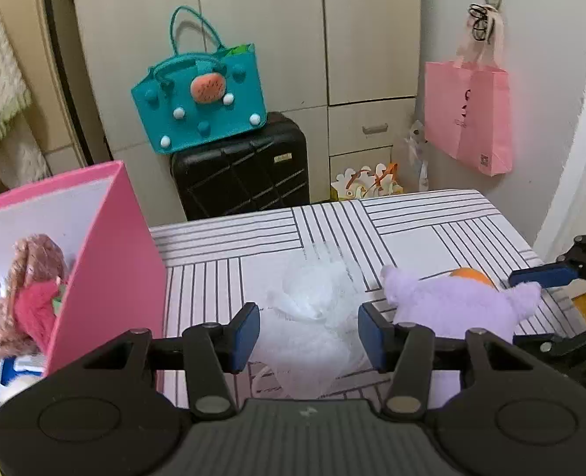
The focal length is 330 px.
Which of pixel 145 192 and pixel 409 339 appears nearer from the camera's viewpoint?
pixel 409 339

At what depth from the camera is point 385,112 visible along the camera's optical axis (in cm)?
106.7

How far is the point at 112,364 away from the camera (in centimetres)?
7.6

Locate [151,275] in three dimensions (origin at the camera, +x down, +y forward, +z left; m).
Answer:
(0.028, 0.226, 0.105)

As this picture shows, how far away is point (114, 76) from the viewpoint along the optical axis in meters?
0.743

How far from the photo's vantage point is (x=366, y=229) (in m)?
0.302

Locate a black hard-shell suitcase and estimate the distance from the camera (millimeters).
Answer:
(240, 178), 816 millimeters

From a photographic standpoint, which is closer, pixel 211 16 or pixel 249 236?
pixel 249 236

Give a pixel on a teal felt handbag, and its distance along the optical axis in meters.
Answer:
(201,99), 0.671 meters

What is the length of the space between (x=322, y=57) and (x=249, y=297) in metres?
0.883

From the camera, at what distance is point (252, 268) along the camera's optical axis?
27.2cm

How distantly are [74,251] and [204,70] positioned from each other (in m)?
0.570

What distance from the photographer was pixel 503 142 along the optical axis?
25.44 inches

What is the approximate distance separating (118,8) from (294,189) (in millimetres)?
736

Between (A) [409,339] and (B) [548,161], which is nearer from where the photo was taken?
(A) [409,339]

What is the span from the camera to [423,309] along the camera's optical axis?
17.3 centimetres

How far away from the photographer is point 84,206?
21.2 cm

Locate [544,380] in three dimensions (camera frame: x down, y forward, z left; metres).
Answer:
(0.034, 0.054, -0.058)

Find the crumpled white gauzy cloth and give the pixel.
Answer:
(315, 309)

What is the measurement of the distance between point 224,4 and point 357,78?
0.486 m
